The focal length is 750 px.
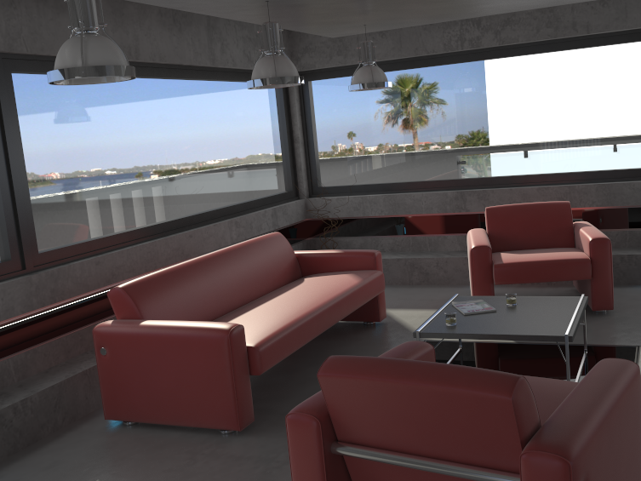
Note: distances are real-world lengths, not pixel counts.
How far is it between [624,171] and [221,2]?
4.66 meters

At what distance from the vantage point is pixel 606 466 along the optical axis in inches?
106

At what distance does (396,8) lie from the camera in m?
5.83

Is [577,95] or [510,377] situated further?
[577,95]

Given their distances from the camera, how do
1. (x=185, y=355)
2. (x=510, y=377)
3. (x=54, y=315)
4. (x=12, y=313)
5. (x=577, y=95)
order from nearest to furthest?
(x=510, y=377), (x=185, y=355), (x=12, y=313), (x=54, y=315), (x=577, y=95)

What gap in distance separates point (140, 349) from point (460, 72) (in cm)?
504

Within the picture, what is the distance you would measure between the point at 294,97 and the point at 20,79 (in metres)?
3.97

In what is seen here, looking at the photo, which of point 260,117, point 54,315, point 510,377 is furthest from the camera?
point 260,117

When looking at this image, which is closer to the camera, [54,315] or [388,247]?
[54,315]

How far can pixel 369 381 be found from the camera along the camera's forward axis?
9.14ft

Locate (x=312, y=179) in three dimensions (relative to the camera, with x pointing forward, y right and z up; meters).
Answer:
(9.08, -0.09, 0.74)

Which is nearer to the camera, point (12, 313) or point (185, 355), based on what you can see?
point (185, 355)

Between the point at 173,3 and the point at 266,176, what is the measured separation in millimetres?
3721

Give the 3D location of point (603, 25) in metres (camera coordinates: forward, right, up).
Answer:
(7.33, 2.78, 2.11)

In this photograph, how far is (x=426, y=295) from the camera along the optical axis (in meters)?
7.65

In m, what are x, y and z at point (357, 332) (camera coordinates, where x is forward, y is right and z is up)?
(6.55, 0.33, -0.80)

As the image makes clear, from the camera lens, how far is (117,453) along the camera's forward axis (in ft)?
14.7

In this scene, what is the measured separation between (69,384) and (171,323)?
37.3 inches

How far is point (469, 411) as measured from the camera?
2.59 metres

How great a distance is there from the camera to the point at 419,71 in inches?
329

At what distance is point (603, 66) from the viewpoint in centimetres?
756

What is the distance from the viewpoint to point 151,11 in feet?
21.2

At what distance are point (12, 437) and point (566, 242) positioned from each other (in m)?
4.92
